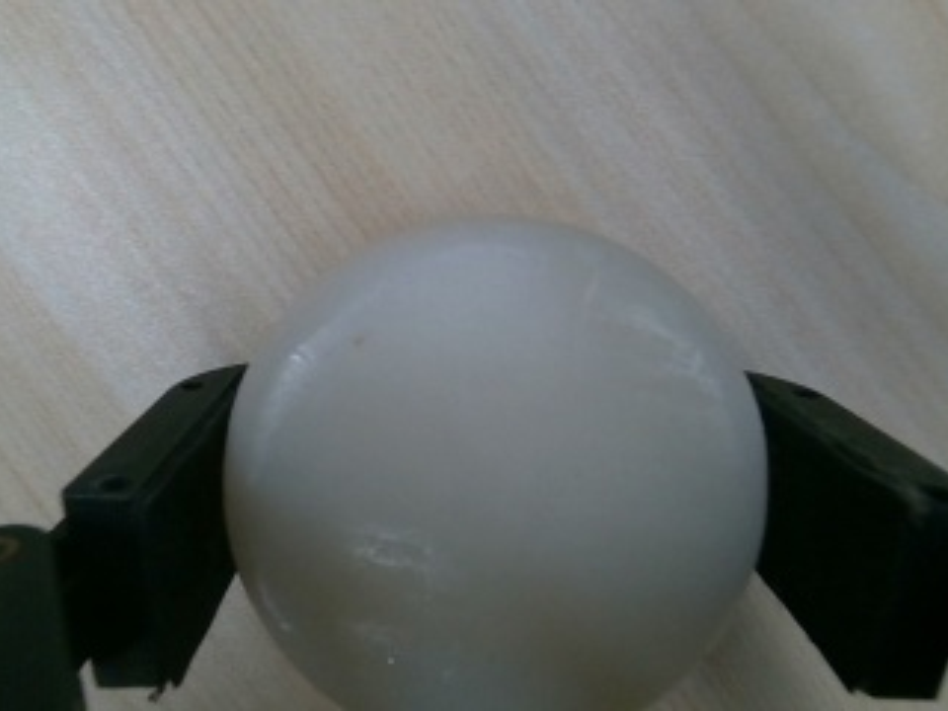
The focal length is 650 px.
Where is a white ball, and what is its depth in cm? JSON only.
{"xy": [496, 472], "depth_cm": 7.1}
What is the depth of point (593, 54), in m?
0.099
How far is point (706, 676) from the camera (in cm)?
11.3
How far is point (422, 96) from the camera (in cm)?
10.0
